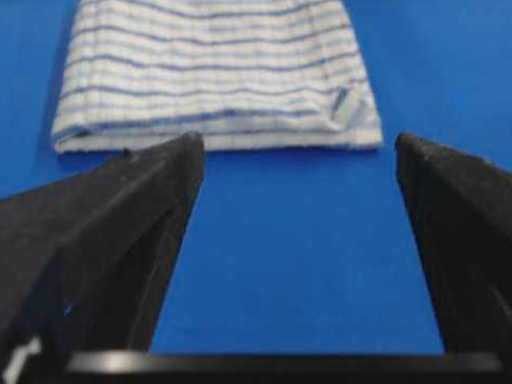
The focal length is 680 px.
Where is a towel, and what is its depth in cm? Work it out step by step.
Location: (216, 65)
Endpoints: (64, 63), (362, 59)
Size in pixels = sqrt((362 - 64)**2 + (63 - 59)**2) = 298 px
Actual size ~ 18.5 cm
Depth = focal length * actual size / size in pixels = 680 * 18.5 / 298 = 42.2 cm
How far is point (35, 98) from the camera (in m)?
0.404
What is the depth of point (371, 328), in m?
0.322
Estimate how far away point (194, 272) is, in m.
0.335
